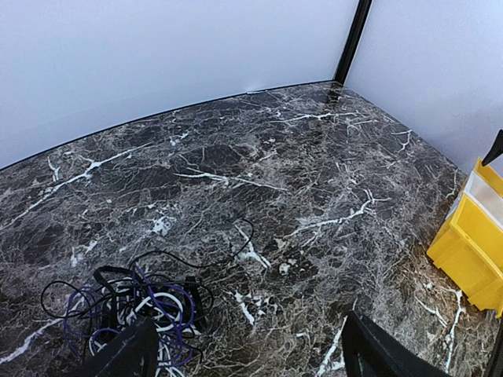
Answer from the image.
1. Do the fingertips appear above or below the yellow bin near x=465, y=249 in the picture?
below
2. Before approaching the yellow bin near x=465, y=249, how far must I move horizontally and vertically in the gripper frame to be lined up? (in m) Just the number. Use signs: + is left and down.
[-0.309, 0.106]
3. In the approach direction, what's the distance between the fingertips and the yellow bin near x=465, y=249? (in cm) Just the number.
16.7
